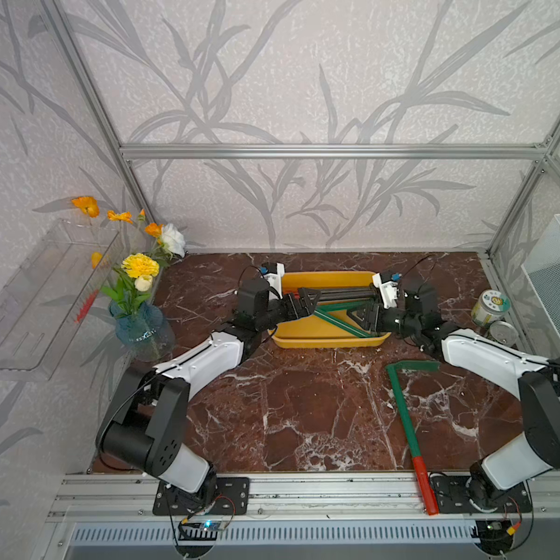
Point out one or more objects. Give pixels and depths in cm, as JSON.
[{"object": "blue glass flower vase", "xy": [143, 332], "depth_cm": 88.1}, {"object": "artificial flower bouquet", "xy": [141, 264], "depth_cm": 77.2}]
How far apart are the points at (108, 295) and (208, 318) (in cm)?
28.9
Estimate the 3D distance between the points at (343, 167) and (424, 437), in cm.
76.6
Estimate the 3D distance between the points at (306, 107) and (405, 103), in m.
0.26
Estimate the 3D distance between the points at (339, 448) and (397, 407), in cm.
17.8
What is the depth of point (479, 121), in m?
0.92
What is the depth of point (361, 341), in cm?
96.2
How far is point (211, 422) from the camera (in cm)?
85.9
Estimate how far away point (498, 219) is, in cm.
118.0
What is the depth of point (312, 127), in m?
0.93
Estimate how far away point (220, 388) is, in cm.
91.4
